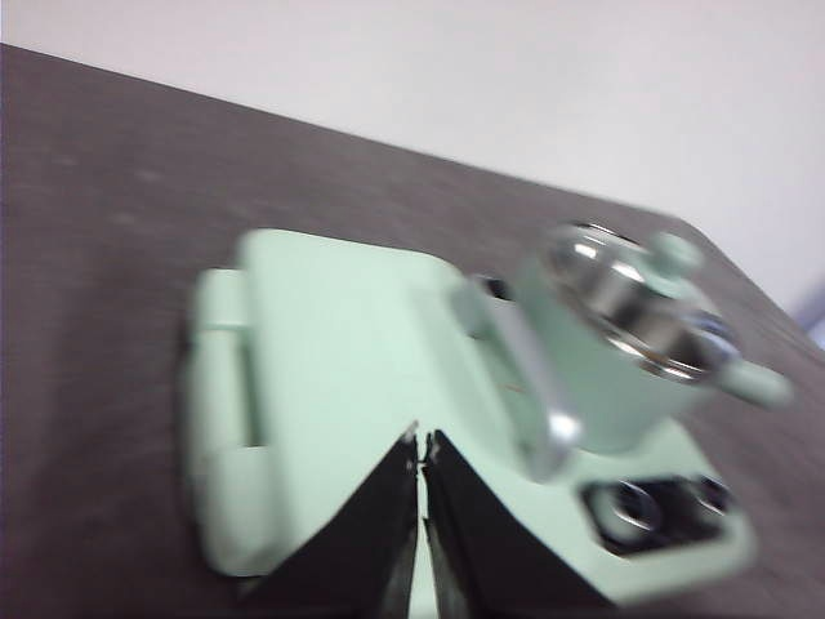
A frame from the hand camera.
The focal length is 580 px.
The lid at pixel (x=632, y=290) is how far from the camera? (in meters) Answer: 0.388 m or so.
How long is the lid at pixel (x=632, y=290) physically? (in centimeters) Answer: Best guess, 14.5 cm.
